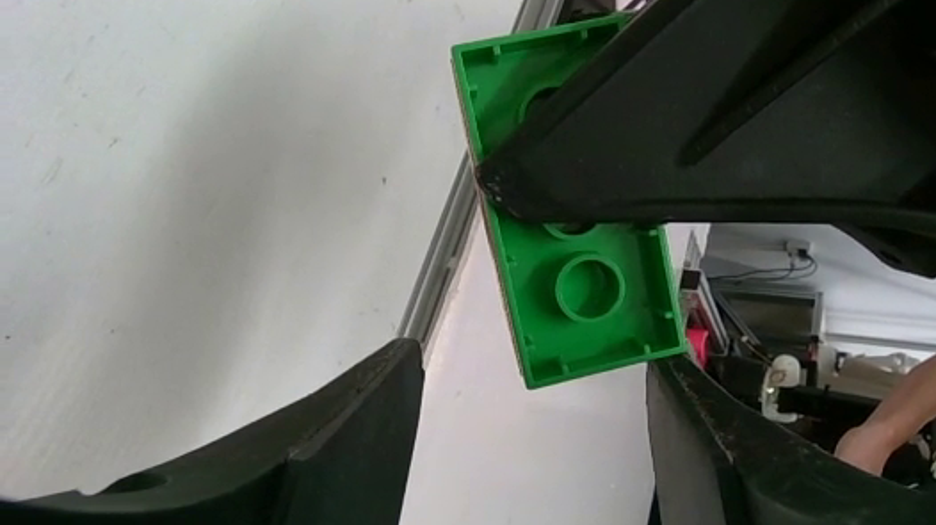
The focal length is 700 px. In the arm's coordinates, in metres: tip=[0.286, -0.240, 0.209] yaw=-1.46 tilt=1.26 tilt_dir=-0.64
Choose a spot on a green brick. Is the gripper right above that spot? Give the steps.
Green brick: at (588, 289)
Where the gripper would land: (16, 297)
Error right in the image ≈ -0.010 m (measured parallel to the ground, though from here the point appears right of the landing spot)
Error up in the image ≈ 0.017 m
Image right, in the arm's axes = (cos(yaw), sin(yaw)) = (cos(-1.46), sin(-1.46)) = (0.111, -0.994)
Image up, in the arm's axes = (-sin(yaw), cos(yaw)) = (0.994, 0.111)
Move = error right × image right + error up × image up = -0.010 × (0.111, -0.994) + 0.017 × (0.994, 0.111) = (0.016, 0.012) m
Target = tip + move = (0.286, -0.240) + (0.016, 0.012) = (0.302, -0.228) m
Length of the move = √(0.016² + 0.012²) = 0.02000 m
Lined up (within 0.02 m)? 0.02000 ≥ 0.02, so no
